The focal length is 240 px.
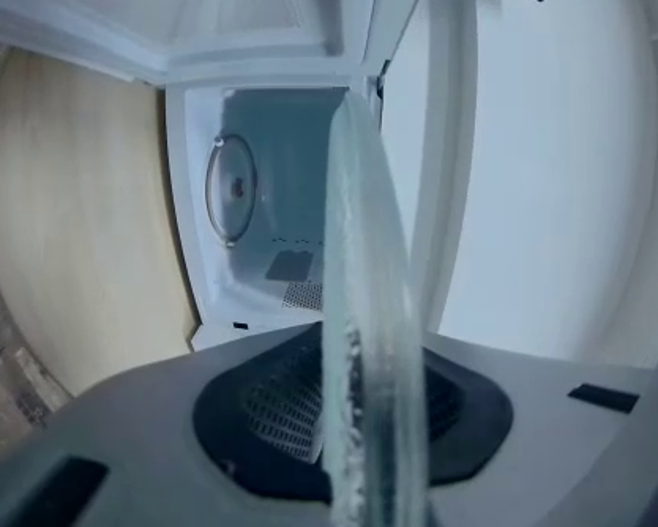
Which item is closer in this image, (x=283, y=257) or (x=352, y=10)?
(x=352, y=10)

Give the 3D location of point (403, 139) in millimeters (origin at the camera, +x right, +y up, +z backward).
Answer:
(315, 517, -879)

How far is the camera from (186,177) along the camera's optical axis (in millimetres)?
240

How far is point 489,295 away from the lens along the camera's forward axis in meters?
1.033

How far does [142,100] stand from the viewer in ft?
0.596

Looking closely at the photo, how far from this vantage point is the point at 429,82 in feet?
2.501

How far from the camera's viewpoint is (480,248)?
0.929 metres

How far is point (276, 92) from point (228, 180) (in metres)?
0.180

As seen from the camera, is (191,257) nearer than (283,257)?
Yes

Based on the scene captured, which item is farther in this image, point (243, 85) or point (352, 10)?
point (243, 85)

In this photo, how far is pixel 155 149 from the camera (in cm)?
22.5

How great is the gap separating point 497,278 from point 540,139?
668mm

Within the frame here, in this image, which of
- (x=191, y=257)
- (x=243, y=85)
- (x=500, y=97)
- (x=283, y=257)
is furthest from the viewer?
(x=500, y=97)

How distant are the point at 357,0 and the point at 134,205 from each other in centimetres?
28.1

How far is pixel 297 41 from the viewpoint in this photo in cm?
11.9

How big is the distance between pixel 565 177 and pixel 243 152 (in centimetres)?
133.1

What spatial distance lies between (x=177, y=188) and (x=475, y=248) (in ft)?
3.490

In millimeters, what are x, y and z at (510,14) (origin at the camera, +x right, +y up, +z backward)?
(761, 987, -474)

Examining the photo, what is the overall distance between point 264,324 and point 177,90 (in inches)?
12.22

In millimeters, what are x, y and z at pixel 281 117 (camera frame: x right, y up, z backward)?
(-99, 283, -407)

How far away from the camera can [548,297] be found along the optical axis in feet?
3.423

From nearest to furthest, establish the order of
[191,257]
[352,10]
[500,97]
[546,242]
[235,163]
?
[352,10] → [191,257] → [235,163] → [500,97] → [546,242]

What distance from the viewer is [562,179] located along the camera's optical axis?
76.6 centimetres
